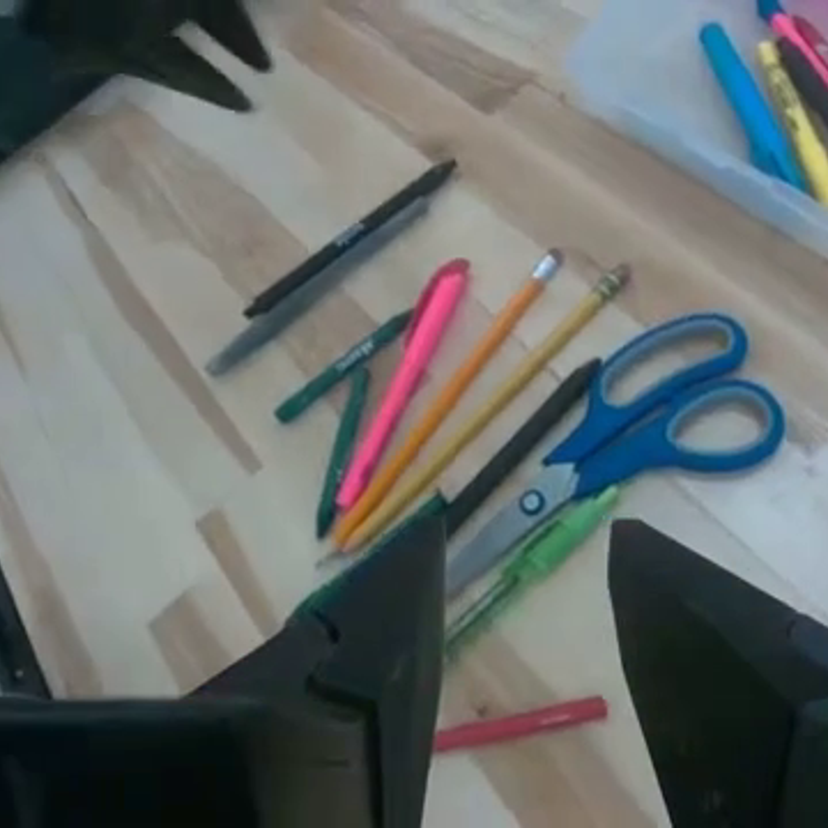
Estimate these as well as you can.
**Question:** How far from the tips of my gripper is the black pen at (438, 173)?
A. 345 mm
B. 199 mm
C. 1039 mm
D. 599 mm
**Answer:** A. 345 mm

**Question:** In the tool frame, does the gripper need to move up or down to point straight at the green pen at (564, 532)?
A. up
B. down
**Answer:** B. down

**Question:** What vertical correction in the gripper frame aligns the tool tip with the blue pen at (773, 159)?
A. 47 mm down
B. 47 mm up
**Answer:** B. 47 mm up

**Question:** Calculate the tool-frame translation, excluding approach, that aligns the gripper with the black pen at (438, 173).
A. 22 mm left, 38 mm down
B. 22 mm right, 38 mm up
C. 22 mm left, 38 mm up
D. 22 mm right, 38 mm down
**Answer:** C. 22 mm left, 38 mm up

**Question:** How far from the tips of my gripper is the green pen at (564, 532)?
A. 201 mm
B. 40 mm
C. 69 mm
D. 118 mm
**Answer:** A. 201 mm

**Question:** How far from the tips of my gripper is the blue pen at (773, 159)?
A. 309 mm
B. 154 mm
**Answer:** A. 309 mm

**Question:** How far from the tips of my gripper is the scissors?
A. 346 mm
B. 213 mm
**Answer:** B. 213 mm

